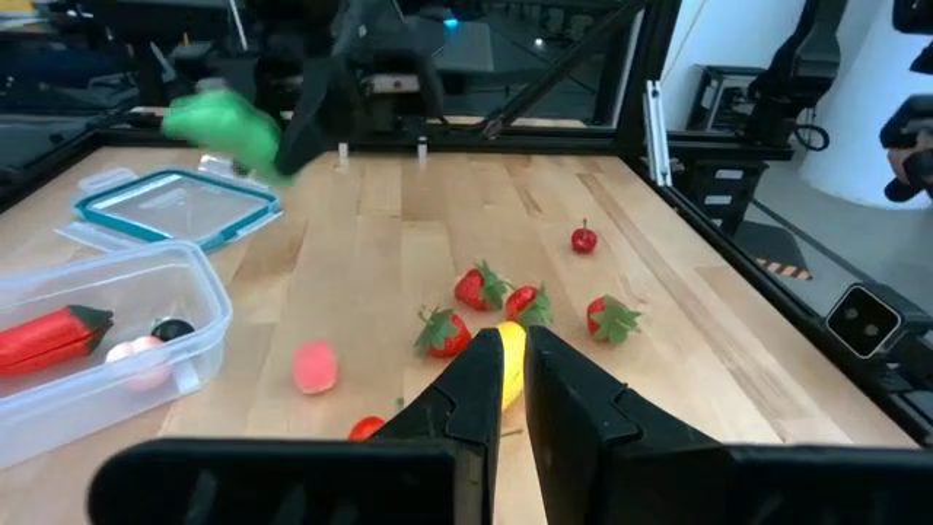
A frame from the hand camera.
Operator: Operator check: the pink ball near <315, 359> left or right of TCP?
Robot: Left.
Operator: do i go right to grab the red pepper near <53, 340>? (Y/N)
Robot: N.
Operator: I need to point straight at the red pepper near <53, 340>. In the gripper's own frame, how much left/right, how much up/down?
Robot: Left 26.8 cm, down 8.5 cm.
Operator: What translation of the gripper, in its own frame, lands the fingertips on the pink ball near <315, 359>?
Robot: Left 10.7 cm, down 9.8 cm, forward 15.8 cm.
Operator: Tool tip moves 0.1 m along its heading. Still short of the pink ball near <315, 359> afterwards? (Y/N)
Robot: Y.
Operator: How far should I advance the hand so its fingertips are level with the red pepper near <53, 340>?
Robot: Around 15.8 cm.
